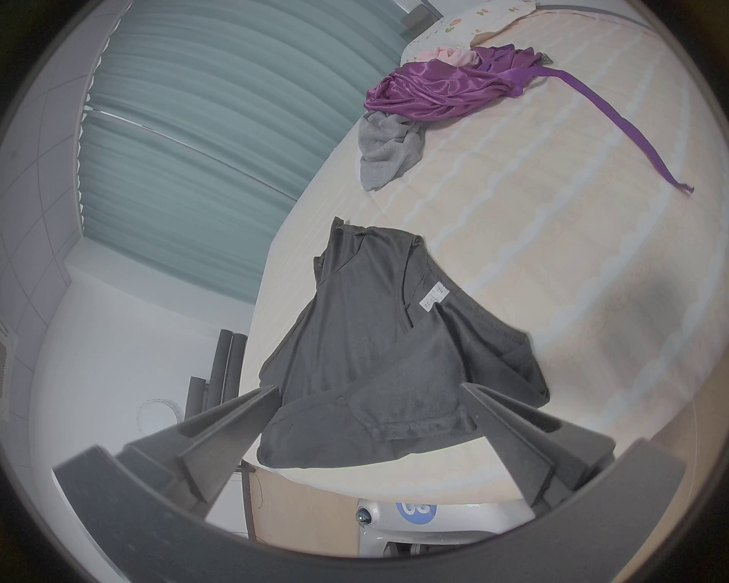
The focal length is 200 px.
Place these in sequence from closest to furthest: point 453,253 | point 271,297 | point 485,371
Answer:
point 485,371 → point 453,253 → point 271,297

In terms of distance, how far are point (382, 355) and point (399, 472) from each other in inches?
5.13

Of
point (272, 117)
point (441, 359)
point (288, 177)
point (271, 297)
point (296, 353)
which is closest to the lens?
point (441, 359)

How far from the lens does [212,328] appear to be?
77.74 inches

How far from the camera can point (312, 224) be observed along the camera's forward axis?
2.198 feet

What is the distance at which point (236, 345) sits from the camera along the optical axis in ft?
6.619

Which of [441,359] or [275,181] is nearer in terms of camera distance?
[441,359]

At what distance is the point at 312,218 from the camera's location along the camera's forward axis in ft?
2.332

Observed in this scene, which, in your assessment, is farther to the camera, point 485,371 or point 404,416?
point 404,416

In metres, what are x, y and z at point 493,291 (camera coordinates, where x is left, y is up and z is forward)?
(-0.118, 0.000, 0.162)

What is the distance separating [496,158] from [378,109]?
265 millimetres

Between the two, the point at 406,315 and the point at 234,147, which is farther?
the point at 234,147

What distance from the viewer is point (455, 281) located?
19.5 centimetres

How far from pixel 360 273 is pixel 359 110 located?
1.518m

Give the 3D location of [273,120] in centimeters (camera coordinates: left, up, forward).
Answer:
(65.7, 124.1, 107.3)

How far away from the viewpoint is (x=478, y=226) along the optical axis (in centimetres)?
19.3

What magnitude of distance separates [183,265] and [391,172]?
2.656 m

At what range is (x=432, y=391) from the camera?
16.3 centimetres

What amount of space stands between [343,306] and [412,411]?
0.199 meters

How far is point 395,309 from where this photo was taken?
0.785 ft

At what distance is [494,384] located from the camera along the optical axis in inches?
5.00

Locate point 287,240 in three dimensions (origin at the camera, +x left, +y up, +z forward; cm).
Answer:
(38.7, 25.7, 94.2)

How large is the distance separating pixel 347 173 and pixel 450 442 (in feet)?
2.250
